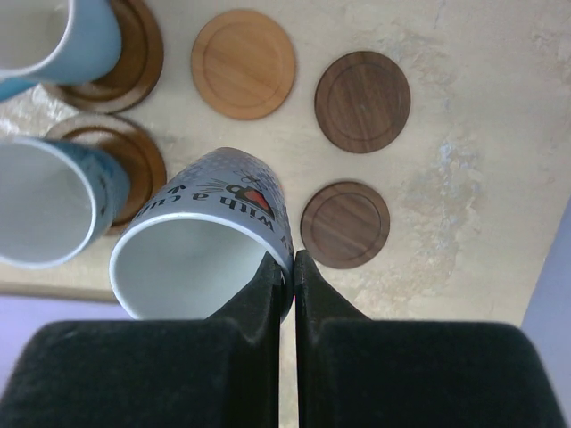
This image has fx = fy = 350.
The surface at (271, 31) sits 29.8 centimetres from the camera.
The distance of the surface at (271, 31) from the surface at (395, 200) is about 19.5 centimetres.
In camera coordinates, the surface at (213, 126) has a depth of 31.7 centimetres.
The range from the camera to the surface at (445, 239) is 36.8 centimetres.
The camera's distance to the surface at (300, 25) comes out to 30.4 centimetres.
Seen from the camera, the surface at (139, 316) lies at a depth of 13.9 centimetres.
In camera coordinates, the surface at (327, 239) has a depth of 35.0 centimetres.
